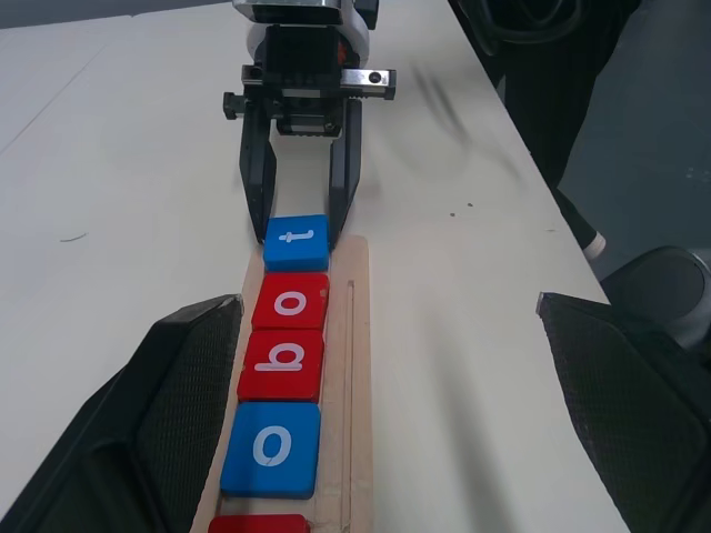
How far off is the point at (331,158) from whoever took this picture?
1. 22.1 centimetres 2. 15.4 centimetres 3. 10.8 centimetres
1.
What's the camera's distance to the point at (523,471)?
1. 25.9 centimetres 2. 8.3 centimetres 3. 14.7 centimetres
3.
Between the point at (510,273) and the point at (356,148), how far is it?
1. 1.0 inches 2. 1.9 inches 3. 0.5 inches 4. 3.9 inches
4.
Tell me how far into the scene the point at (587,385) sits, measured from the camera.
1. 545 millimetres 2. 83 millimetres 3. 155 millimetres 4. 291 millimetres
2.
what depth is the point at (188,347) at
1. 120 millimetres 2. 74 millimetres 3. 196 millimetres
2.
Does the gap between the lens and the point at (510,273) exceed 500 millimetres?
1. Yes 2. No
2.
